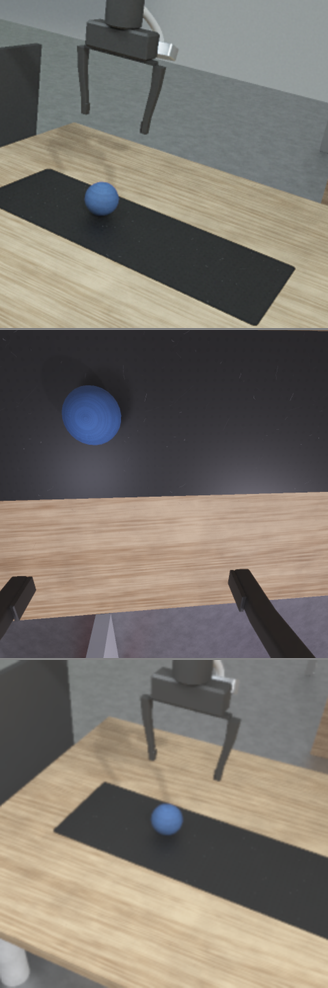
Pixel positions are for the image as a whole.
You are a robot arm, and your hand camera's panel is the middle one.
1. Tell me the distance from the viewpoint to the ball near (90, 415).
About 24.3 centimetres from the camera.
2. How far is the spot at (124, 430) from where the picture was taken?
Approximately 31.5 centimetres.
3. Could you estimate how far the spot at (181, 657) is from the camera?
154.8 centimetres or so.
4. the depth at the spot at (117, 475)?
It's roughly 33.8 centimetres from the lens.
